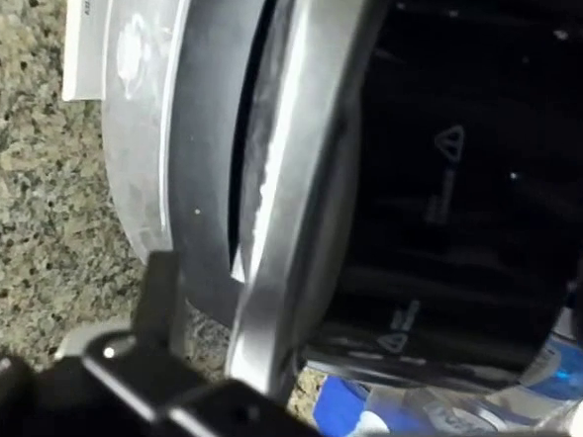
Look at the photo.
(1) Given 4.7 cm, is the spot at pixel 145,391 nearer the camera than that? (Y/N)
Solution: N
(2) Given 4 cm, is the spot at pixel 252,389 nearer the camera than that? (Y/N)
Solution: N
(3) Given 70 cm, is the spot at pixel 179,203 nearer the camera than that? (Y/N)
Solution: Y
